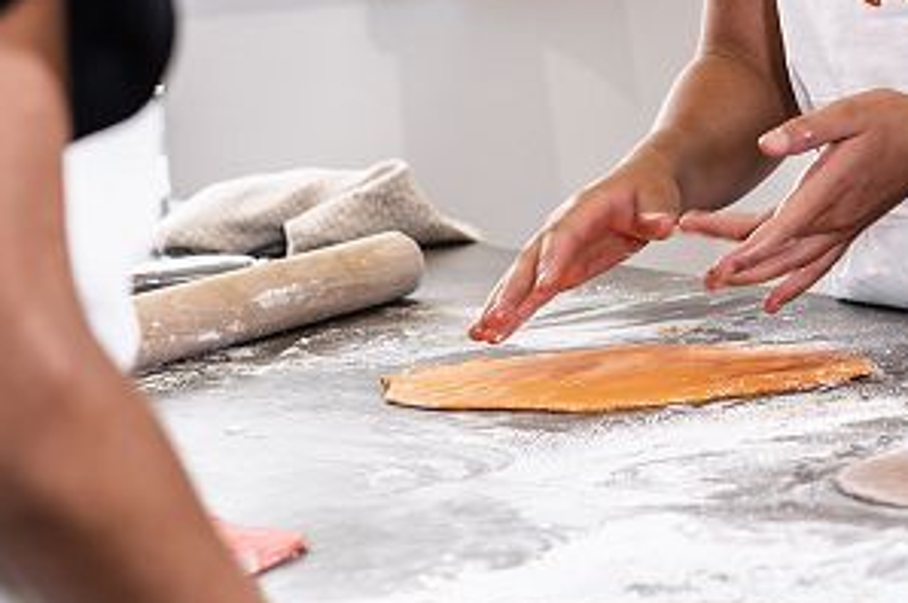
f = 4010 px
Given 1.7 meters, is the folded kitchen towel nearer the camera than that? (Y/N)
N
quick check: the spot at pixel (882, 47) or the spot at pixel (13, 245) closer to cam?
It's the spot at pixel (13, 245).
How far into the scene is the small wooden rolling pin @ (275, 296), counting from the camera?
The camera is 2.42 meters from the small wooden rolling pin @ (275, 296).
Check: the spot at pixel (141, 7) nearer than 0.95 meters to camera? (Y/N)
N
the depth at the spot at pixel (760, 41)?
I'd estimate 2.56 meters.
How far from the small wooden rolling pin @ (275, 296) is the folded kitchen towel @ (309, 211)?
approx 0.30 meters
